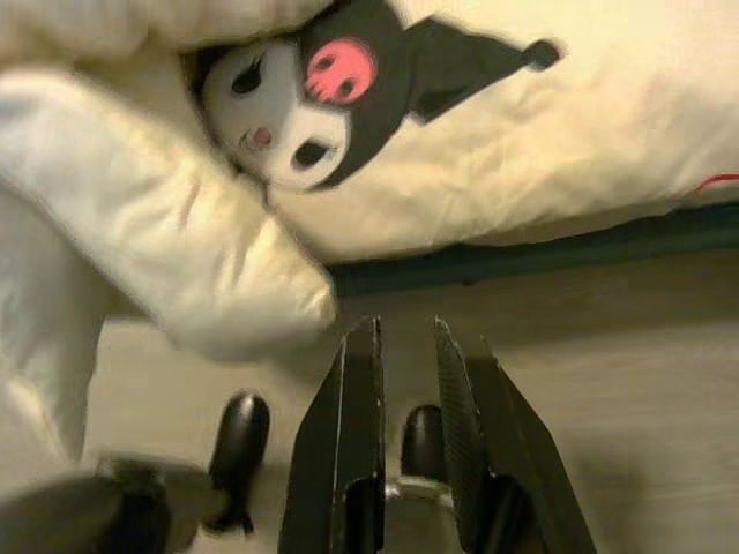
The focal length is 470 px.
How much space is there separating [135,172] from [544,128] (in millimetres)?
223

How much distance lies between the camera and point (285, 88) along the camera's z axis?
0.296 metres

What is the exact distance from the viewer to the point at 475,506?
0.073 meters

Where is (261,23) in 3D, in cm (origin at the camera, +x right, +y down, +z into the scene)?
(-6.8, -14.7, 26.8)

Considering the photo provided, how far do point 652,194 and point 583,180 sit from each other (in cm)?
3.9

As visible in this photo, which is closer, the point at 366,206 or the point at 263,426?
the point at 366,206

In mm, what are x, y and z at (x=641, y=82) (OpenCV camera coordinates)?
(148, -111, 265)

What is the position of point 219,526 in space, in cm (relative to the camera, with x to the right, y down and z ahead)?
(-22.6, 35.0, 66.1)

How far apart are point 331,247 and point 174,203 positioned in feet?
0.456

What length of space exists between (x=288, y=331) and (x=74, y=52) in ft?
0.474

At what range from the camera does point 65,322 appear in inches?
8.47

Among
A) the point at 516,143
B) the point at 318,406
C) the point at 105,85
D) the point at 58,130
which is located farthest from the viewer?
the point at 516,143

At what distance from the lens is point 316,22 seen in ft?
0.991

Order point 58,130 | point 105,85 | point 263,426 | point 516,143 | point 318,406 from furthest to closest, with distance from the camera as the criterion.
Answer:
point 263,426, point 516,143, point 105,85, point 58,130, point 318,406

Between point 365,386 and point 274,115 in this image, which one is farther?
point 274,115

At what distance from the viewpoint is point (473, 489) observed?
0.074m

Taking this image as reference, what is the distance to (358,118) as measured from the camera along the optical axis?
29.0cm

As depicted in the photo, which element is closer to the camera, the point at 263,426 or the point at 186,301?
the point at 186,301

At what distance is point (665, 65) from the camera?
0.264 metres

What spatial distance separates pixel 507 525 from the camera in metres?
0.072

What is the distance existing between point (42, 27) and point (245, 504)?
2.196 ft

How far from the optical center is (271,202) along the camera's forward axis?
0.295 meters

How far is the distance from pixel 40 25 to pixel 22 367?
5.70 inches
